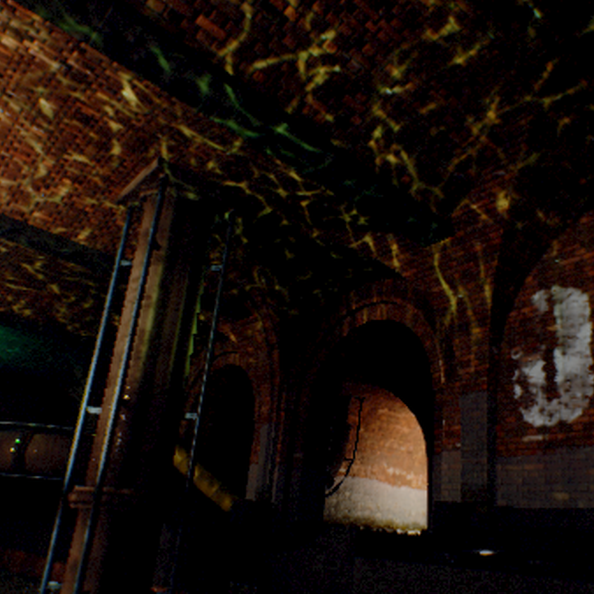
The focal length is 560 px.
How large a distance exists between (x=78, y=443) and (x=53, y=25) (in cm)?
473

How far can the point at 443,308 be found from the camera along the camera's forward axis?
8290mm

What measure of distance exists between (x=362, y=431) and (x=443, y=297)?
11.6 meters

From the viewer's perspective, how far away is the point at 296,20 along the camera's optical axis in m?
5.45

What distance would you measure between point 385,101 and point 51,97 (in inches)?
152

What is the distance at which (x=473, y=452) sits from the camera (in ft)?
24.0

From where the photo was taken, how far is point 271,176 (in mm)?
7662

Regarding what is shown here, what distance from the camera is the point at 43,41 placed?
20.1 ft

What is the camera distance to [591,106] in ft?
19.6

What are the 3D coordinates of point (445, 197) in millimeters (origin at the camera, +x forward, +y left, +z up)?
(7369, -1984, 1267)

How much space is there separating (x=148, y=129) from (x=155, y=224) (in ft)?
3.83

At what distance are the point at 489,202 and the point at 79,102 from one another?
5.08 metres

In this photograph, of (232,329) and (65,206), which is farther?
(232,329)

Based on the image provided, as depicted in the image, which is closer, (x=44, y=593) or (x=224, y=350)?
(x=44, y=593)

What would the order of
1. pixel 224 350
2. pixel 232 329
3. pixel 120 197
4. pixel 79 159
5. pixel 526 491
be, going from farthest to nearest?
1. pixel 224 350
2. pixel 232 329
3. pixel 120 197
4. pixel 79 159
5. pixel 526 491

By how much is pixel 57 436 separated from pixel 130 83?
8.84 m

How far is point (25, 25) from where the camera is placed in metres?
5.95

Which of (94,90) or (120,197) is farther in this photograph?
(120,197)

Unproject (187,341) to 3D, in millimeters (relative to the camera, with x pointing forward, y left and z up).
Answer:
(7751, 1427, -651)

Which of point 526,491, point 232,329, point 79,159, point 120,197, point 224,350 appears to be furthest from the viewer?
point 224,350

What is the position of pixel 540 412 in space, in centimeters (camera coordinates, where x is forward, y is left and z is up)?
(694, -321, -153)

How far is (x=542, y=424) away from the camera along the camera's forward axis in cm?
686

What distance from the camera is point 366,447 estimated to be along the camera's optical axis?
19.1m
